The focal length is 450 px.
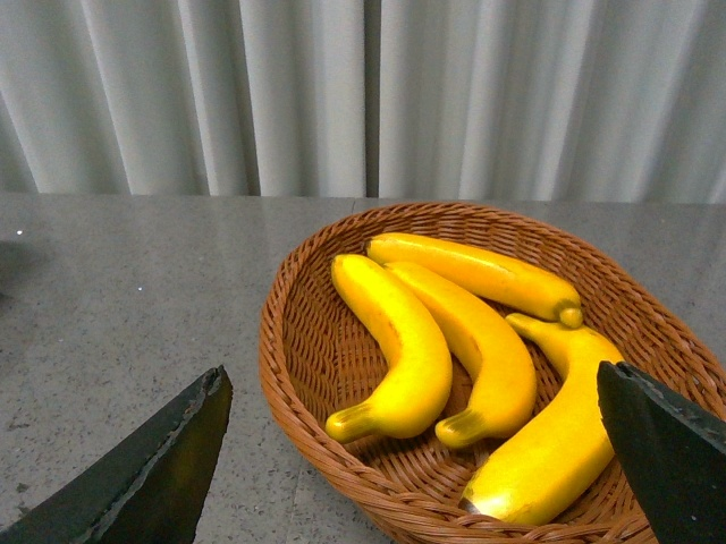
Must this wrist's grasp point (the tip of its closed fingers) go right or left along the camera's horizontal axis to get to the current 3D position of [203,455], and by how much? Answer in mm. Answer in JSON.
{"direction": "left", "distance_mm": 38}

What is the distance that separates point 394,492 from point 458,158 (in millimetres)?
550

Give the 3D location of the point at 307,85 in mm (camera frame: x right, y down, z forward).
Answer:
(-75, -260, 609)

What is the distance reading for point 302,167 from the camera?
0.668m

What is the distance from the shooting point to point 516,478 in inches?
8.02

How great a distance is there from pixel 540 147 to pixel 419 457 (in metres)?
0.520

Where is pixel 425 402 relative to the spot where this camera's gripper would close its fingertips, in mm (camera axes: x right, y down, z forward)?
(27, 48, 152)

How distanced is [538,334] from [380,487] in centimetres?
19.1

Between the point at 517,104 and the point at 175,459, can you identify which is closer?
the point at 175,459

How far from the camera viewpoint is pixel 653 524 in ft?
0.276

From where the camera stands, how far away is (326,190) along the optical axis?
677 mm

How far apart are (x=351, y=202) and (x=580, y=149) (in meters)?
0.333

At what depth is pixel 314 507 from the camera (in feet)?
0.794

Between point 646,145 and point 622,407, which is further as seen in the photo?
point 646,145

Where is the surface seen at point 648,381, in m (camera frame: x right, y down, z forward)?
(0.057, 0.021, 0.090)

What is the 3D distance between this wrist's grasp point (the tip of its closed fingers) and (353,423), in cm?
14.1

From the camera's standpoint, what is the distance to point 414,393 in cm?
25.3

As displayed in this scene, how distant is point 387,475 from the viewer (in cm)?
24.6

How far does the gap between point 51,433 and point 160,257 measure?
0.237 meters

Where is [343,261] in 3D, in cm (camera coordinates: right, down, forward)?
(-1.7, -1.3, 36.8)

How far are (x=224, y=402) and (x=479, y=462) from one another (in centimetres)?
20.0

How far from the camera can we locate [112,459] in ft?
0.228

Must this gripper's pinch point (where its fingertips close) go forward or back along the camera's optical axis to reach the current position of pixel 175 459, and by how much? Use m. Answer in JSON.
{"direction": "back", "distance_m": 0.025}

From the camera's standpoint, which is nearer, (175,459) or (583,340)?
(175,459)

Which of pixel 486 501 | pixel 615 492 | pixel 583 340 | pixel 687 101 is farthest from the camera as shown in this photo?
pixel 687 101

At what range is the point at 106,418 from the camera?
0.956 feet

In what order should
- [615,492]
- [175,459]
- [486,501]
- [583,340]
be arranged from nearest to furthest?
[175,459] < [486,501] < [615,492] < [583,340]
